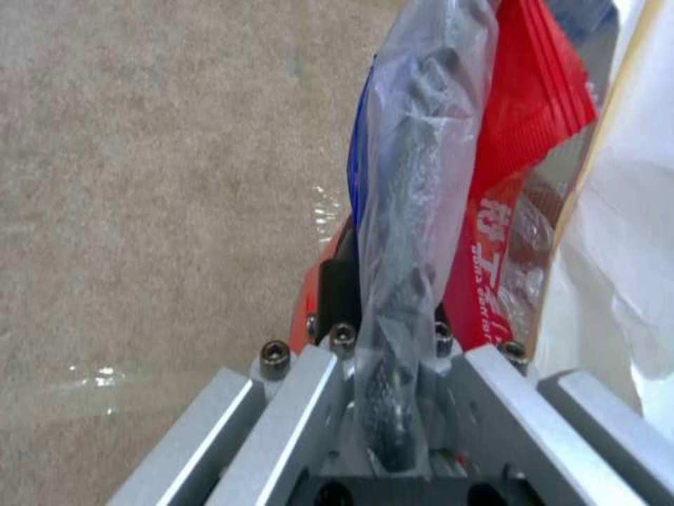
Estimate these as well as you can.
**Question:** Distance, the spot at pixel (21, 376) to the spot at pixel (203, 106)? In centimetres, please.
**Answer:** approx. 34.7 cm

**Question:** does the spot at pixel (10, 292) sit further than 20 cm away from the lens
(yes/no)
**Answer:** yes

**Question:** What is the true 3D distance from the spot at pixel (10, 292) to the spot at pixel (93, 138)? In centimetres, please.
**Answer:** approx. 18.0 cm

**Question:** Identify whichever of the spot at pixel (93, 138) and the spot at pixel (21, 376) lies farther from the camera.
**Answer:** the spot at pixel (93, 138)

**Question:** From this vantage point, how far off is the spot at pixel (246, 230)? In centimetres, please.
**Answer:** approx. 47.5 cm

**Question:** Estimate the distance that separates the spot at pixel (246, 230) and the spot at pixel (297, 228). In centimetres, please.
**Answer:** approx. 7.1 cm

